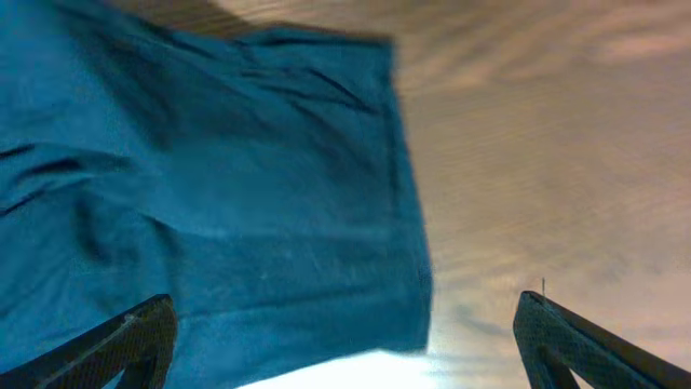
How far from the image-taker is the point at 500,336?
301 mm

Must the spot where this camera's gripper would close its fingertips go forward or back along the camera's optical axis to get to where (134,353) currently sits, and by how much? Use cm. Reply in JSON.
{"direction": "back", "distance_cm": 1.7}

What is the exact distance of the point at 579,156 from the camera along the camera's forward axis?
28.0cm

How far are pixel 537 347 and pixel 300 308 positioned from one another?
24.7 cm

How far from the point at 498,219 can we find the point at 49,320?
40.5 cm

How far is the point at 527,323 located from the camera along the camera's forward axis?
8.9 cm

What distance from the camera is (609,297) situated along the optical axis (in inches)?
11.53

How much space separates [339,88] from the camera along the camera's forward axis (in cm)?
28.3

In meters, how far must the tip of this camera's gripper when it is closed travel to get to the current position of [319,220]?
0.20

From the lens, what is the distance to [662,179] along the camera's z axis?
0.917 ft

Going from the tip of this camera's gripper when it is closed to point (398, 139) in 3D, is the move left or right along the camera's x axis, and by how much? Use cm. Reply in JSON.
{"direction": "right", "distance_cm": 4.6}

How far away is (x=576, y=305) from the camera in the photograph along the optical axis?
29.5 cm

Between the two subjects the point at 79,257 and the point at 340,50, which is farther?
the point at 79,257

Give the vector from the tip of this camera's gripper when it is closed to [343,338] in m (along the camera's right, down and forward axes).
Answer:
(0.002, 0.094, 0.213)

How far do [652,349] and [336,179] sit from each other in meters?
0.31

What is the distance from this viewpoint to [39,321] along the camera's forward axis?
0.31 metres

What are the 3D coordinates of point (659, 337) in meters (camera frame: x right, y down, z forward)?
(0.269, 0.123, 0.295)

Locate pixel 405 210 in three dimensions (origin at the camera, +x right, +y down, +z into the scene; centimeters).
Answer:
(5.2, 1.4, 29.2)

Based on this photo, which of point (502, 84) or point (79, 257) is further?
point (79, 257)

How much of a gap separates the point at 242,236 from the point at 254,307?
65mm

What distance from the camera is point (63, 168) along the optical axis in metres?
0.30

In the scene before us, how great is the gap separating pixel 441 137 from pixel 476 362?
19.8 cm

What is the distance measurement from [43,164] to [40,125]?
0.03 metres

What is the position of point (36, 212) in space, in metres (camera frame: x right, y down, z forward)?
(-0.266, 0.017, 0.301)
